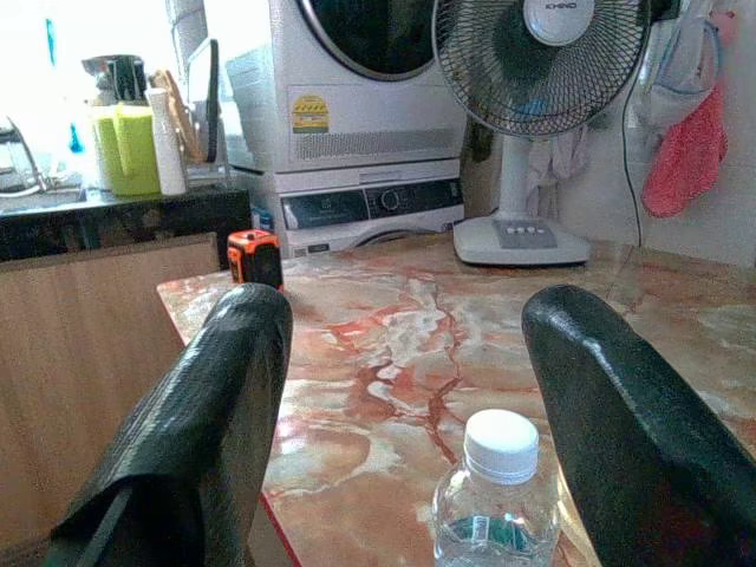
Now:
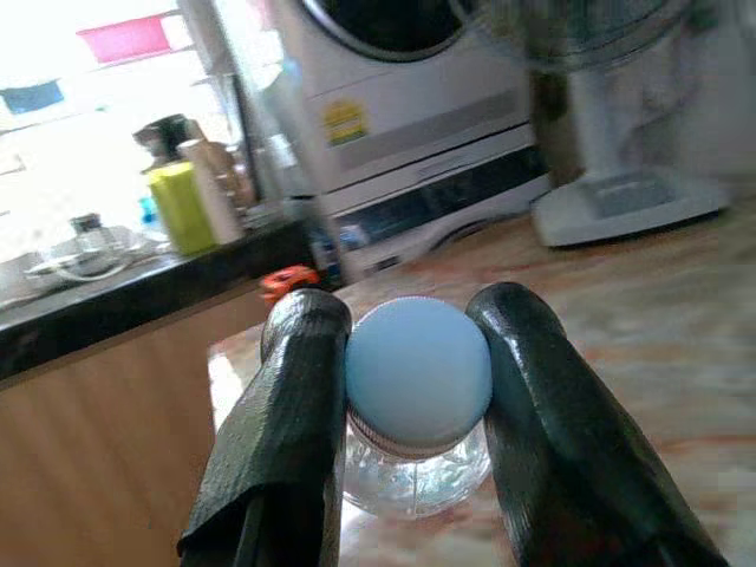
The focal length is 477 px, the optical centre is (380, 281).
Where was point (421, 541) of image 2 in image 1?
[372, 424]
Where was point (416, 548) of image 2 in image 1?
[369, 428]
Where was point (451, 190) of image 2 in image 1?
[386, 198]
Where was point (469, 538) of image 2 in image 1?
[405, 424]
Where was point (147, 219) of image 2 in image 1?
[73, 148]
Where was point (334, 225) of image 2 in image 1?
[279, 203]
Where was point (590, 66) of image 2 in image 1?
[519, 134]
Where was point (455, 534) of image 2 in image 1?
[395, 422]
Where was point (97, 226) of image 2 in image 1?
[19, 141]
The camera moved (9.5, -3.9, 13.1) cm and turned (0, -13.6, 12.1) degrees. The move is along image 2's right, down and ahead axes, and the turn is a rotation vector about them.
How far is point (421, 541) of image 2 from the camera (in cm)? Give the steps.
Match in image 1: (372, 424)
Lens distortion: small
Corrected for the turn = (372, 424) rotated by (0, 13.6, -12.1) degrees = (518, 415)
Disparity in y = 415 − 541 = -126 px
Pixels from centre = 415 − 281 = 134 px
Depth = (focal length × move down − pixels from centre × move ahead) ÷ disparity = (477 × (-3.9) − 134 × 13.1) ÷ (-126) = (-1860.3 − 1755.4) ÷ (-126) = -3615.7 ÷ (-126) = 28.7 cm
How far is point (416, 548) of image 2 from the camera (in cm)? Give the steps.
Match in image 1: (369, 428)
Lens distortion: small
Corrected for the turn = (369, 428) rotated by (0, 13.6, -12.1) degrees = (515, 419)
Disparity in y = 419 − 548 = -129 px
Pixels from centre = 419 − 281 = 138 px
Depth = (focal length × move down − pixels from centre × move ahead) ÷ disparity = (477 × (-3.9) − 138 × 13.1) ÷ (-129) = (-1860.3 − 1807.8) ÷ (-129) = -3668.1 ÷ (-129) = 28.4 cm
